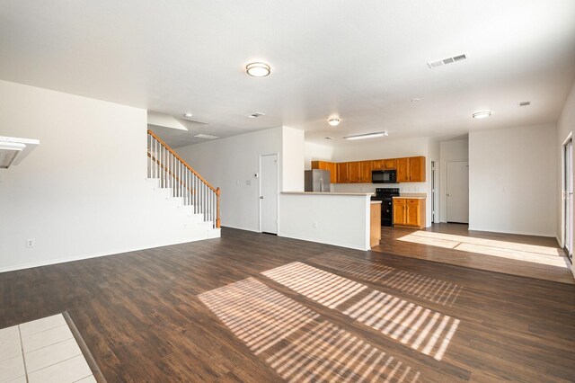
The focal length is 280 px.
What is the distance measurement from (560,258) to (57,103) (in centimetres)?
882

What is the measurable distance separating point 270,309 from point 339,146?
820 centimetres

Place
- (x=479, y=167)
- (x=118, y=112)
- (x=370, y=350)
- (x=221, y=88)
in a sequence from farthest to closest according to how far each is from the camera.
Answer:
1. (x=479, y=167)
2. (x=118, y=112)
3. (x=221, y=88)
4. (x=370, y=350)

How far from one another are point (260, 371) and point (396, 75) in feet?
12.5

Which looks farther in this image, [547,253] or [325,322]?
[547,253]

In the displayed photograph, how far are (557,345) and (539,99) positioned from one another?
14.6ft

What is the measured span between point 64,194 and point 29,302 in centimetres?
216

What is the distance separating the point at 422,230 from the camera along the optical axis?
7.81m

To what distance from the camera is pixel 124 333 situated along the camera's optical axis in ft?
7.80

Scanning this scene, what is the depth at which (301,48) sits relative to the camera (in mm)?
3094

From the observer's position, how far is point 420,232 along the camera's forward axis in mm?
7500

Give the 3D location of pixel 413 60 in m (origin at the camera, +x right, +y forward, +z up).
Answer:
(1.54, 3.37, 1.60)

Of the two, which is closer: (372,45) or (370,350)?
(370,350)

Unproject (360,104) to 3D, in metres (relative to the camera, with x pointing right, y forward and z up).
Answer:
(1.36, 5.11, 1.61)

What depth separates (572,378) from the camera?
5.88ft

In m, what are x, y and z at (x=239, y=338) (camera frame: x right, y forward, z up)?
(-0.40, 2.29, -1.22)

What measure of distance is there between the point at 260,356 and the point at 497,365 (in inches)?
66.0

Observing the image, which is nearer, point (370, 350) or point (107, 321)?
point (370, 350)

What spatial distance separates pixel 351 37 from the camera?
285cm

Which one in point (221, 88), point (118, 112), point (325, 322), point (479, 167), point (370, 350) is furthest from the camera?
point (479, 167)

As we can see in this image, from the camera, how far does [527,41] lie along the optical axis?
293cm

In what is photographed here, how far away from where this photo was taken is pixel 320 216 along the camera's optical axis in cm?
623

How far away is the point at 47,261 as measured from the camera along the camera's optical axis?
445cm
